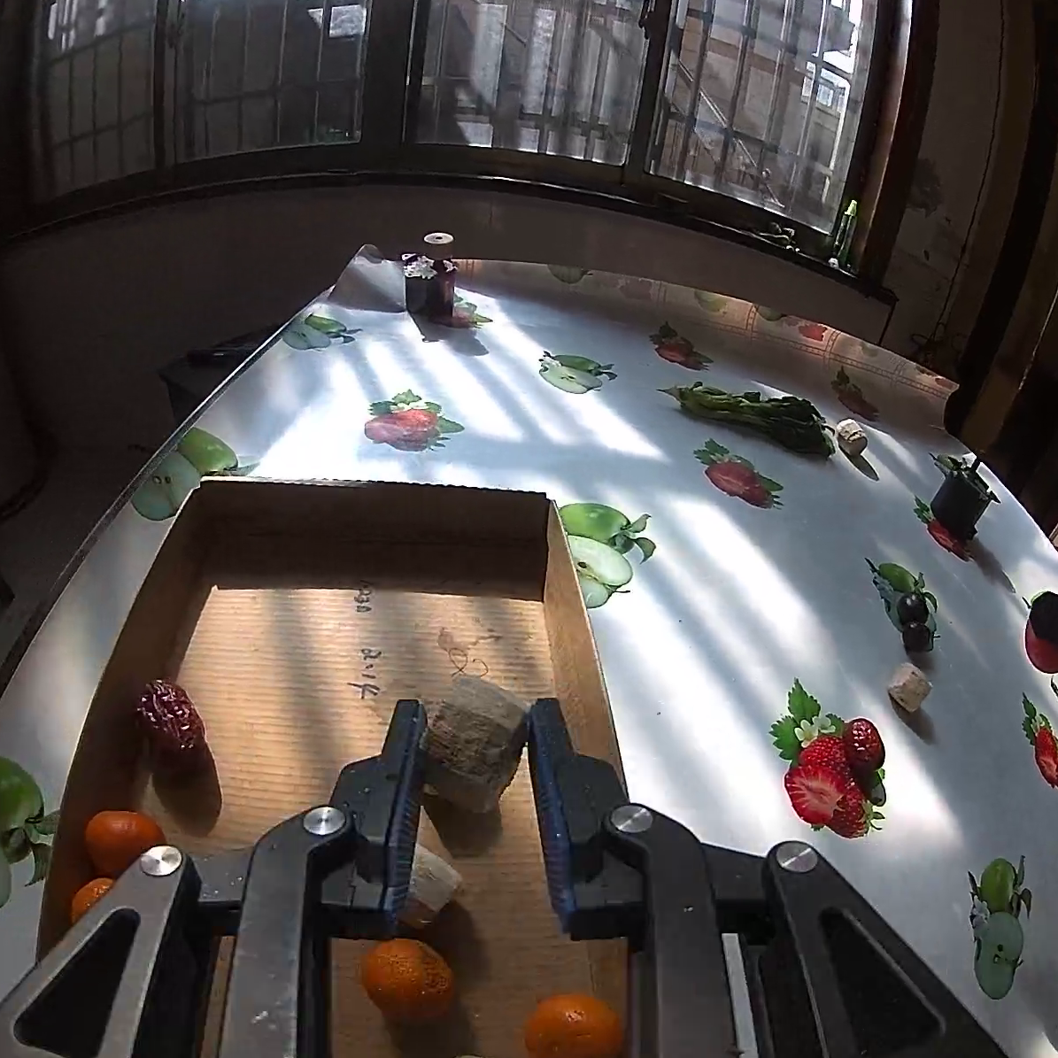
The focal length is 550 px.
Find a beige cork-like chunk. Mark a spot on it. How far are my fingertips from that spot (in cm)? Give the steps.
Where the fingertips would meet: pixel (477, 715), depth: about 13.1 cm
Beige cork-like chunk: pixel (474, 745), depth: about 11.0 cm
Ahead = object depth - fingertip depth = 11.0 - 13.1 = -2.1 cm
Right of the fingertips: about 0.0 cm
Down from the fingertips: about 0.1 cm
Straight-line distance = sqrt(ahead^2 + right^2 + down^2) = sqrt((-2.1)^2 + 0.0^2 + 0.1^2) = 2.1 cm
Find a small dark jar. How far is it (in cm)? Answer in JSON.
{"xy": [430, 283], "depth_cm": 54.0}
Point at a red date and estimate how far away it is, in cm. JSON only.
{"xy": [172, 717], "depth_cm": 19.2}
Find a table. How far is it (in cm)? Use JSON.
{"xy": [703, 598], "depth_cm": 30.2}
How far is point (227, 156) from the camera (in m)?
1.018
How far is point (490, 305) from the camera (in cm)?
60.0
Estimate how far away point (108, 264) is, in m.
1.096
